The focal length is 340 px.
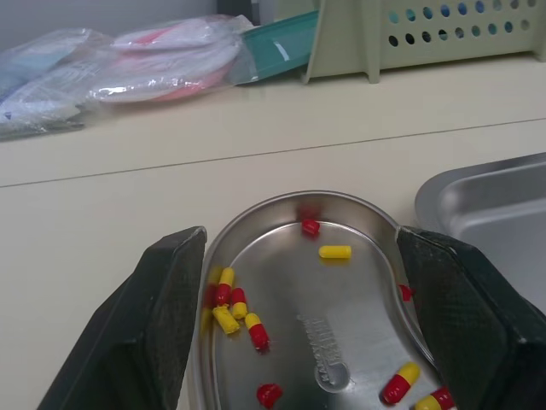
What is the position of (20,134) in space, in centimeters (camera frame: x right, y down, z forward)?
(-27.5, -7.6, 35.4)

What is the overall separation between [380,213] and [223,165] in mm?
149

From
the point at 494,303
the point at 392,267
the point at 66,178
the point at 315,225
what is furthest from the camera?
the point at 66,178

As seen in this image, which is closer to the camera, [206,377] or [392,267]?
[206,377]

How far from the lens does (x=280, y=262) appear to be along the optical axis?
199 millimetres

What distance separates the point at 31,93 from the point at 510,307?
45.9 centimetres

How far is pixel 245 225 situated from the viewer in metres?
0.21

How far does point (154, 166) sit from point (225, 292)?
167 mm

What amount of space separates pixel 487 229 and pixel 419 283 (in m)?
0.15

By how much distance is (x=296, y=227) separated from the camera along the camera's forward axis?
8.39 inches

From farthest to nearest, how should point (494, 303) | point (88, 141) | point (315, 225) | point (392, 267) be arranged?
point (88, 141)
point (315, 225)
point (392, 267)
point (494, 303)

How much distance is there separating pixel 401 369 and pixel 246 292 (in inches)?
3.35

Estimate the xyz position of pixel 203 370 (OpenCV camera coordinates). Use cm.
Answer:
(-3.3, 7.4, 14.9)

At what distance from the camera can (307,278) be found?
0.19 m

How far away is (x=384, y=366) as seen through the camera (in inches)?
5.86

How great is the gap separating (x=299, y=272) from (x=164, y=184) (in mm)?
144

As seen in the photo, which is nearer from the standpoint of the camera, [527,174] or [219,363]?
[219,363]

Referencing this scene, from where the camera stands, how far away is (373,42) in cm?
36.1

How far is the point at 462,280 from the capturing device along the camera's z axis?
69 millimetres

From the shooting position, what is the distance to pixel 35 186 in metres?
0.29

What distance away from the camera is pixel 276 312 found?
0.578 ft

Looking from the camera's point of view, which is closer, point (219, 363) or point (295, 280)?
point (219, 363)

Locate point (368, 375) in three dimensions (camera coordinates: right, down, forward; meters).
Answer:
(0.041, 0.075, 0.148)
